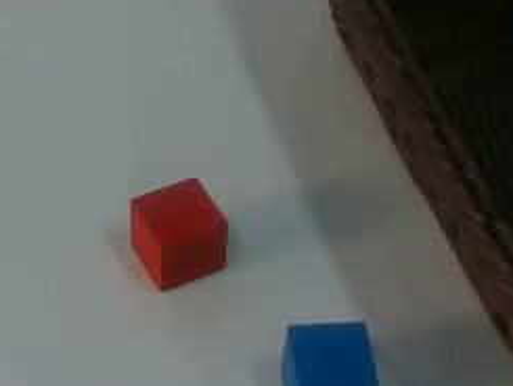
<question>If the blue block near (329, 374) is nudged a bit to the left in the camera view, does the horizontal gap between it and the red block near (179, 236) shrink?</question>
<answer>Yes</answer>
<question>If each object's y is its pixel distance from the top edge of the image, which is nearer zero, the blue block near (329, 374) or the red block near (179, 236)?</question>
<answer>The red block</answer>
<question>Would the blue block near (329, 374) have to shift right in the image to move horizontally toward the red block near (179, 236)?</question>
<answer>No</answer>
<question>If x were measured rightward from the left edge, which of the basket near (430, 143) and the image centre would have the higher x, the object or the centre?</question>
<answer>The object</answer>
